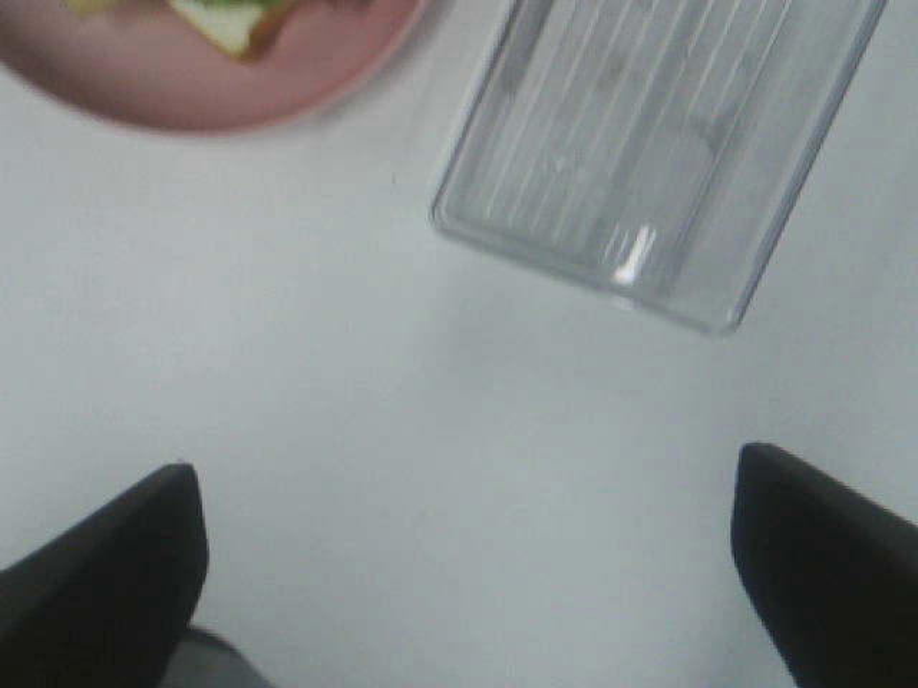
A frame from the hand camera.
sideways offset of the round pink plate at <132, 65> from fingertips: left by 5 in
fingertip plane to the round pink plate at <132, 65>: 8 in
